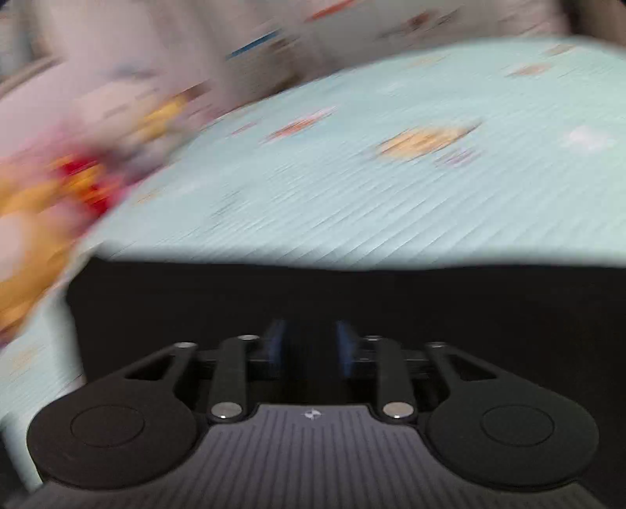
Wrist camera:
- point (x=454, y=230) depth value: 19 centimeters
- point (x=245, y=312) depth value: 20 centimeters
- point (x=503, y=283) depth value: 13 centimeters
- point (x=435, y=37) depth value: 139 centimeters
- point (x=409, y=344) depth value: 13 centimeters
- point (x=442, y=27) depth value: 131 centimeters
